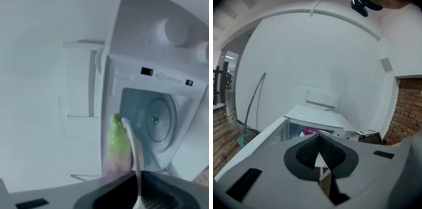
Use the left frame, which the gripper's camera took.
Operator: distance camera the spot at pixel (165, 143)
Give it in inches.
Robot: Approx. 11 inches
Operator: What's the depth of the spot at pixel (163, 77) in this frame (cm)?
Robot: Approx. 15 centimetres
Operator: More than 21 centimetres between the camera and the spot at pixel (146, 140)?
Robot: Yep
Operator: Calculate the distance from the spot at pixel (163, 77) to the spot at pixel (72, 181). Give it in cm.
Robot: Approx. 106 centimetres
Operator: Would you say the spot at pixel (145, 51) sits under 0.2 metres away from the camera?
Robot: Yep
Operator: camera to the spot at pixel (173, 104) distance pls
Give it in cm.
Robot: Approx. 25 centimetres
